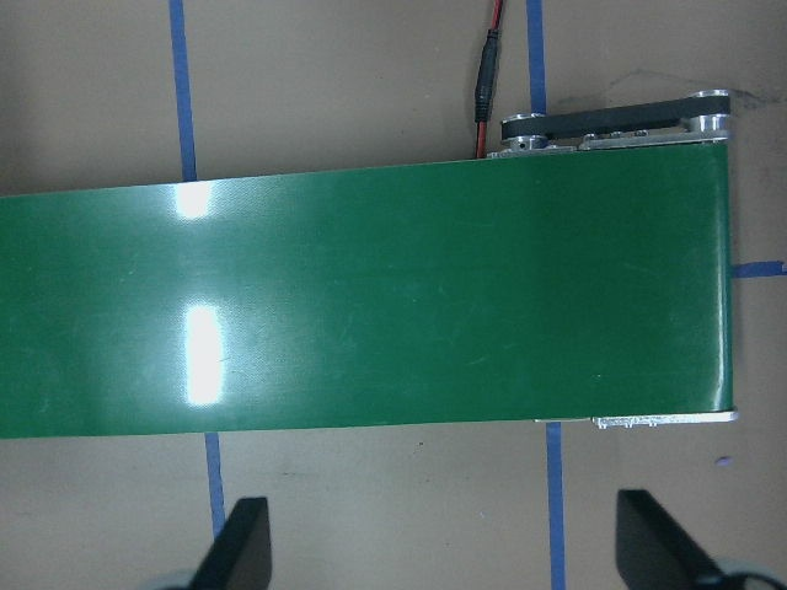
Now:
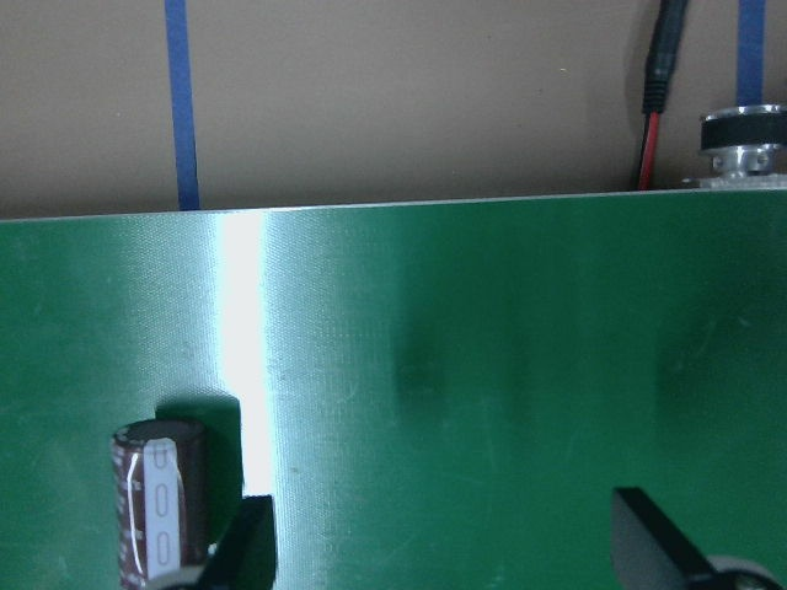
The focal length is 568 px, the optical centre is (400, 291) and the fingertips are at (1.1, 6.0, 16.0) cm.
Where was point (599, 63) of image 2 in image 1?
[448, 92]
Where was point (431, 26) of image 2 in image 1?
[344, 70]
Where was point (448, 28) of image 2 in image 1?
[355, 72]
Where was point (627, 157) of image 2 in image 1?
[468, 149]
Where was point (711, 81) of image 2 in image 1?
[515, 102]
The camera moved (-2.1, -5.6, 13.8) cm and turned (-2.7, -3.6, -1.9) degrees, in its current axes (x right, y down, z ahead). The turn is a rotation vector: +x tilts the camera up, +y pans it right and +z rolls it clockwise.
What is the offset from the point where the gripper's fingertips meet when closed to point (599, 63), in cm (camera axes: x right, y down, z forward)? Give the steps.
In image 1: (448, 92)
Lens distortion: small
Without the rotation = (448, 92) rotated by (2.7, 3.6, 1.9) degrees = (493, 62)
Disparity in x = 493 − 599 = -106 px
Pixels from centre = 493 − 400 = 93 px
Depth = (focal length × move right − pixels from centre × move ahead) ÷ disparity = (568 × (-2.1) − 93 × 13.8) ÷ (-106) = (-1192.8 − 1283.4) ÷ (-106) = -2476.2 ÷ (-106) = 23.4 cm
Right of the camera = (x − centre x) × depth ÷ focal length = (599 − 400) × 23.4 ÷ 568 = 8.2 cm
Down from the camera = (y − centre y) × depth ÷ focal length = (63 − 291) × 23.4 ÷ 568 = -9.4 cm
From the fingertips = (right, down, depth) − fingertips = (8.2, -9.4, 23.4) − (1.1, 6.0, 16.0) = (7.1, -15.4, 7.4) cm
Would closing now pinch that exact spot? no
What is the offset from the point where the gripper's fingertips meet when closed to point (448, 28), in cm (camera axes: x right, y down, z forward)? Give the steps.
In image 1: (355, 72)
Lens distortion: small
Without the rotation = (355, 72) rotated by (2.7, 3.6, 1.9) degrees = (398, 40)
Disparity in x = 398 − 448 = -50 px
Pixels from centre = 398 − 400 = -2 px
Depth = (focal length × move right − pixels from centre × move ahead) ÷ disparity = (568 × (-2.1) − (-2) × 13.8) ÷ (-50) = (-1192.8 − (-27.6)) ÷ (-50) = -1165.2 ÷ (-50) = 23.3 cm
Right of the camera = (x − centre x) × depth ÷ focal length = (448 − 400) × 23.3 ÷ 568 = 2.0 cm
Down from the camera = (y − centre y) × depth ÷ focal length = (28 − 291) × 23.3 ÷ 568 = -10.8 cm
From the fingertips = (right, down, depth) − fingertips = (2.0, -10.8, 23.3) − (1.1, 6.0, 16.0) = (0.9, -16.8, 7.3) cm
Would closing now pinch that exact spot? no
